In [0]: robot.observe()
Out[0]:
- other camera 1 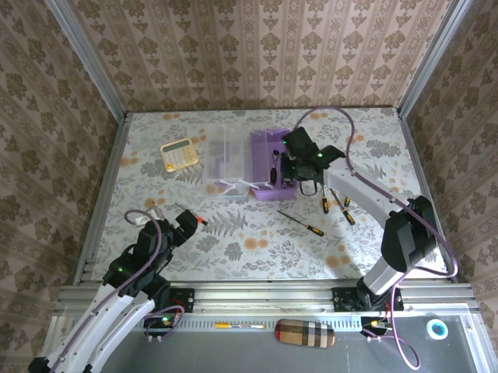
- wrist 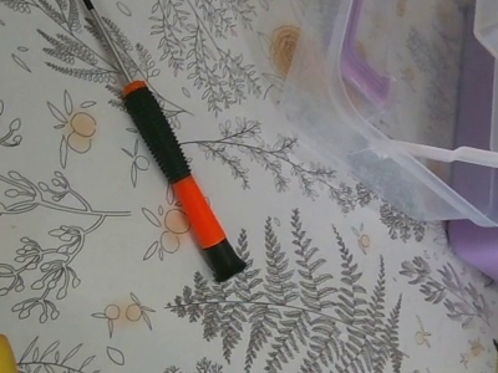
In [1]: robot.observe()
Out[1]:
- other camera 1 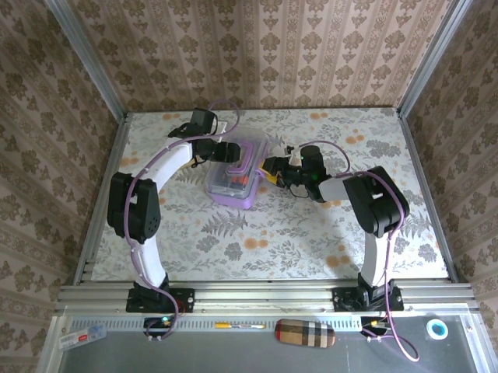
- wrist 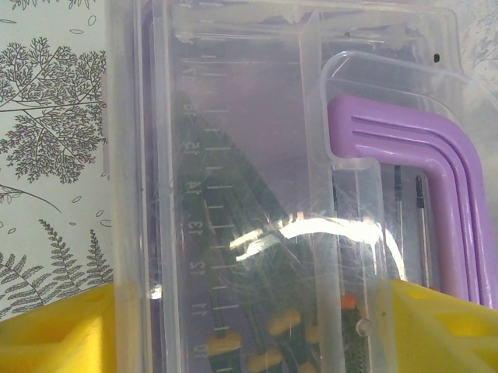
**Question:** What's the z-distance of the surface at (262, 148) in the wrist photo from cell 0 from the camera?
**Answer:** 26 cm

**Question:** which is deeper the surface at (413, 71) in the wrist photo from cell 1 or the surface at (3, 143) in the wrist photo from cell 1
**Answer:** the surface at (413, 71) in the wrist photo from cell 1

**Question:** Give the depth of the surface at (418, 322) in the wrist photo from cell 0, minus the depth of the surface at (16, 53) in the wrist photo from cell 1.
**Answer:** 13 cm

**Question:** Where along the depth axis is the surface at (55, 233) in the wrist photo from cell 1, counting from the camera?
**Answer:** 17 cm

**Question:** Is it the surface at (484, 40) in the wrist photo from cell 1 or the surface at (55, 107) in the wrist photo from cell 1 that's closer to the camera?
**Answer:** the surface at (55, 107) in the wrist photo from cell 1

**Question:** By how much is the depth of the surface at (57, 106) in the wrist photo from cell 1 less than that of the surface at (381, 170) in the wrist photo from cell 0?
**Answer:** 9 cm

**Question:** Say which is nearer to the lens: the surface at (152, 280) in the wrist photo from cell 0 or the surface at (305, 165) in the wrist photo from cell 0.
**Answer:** the surface at (152, 280) in the wrist photo from cell 0

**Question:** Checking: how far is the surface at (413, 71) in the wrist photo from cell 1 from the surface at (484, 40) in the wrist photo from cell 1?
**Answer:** 10 cm

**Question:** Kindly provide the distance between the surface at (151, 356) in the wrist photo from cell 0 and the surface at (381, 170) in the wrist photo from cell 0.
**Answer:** 15 cm

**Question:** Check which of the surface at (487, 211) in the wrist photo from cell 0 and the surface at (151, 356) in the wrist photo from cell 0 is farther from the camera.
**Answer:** the surface at (487, 211) in the wrist photo from cell 0

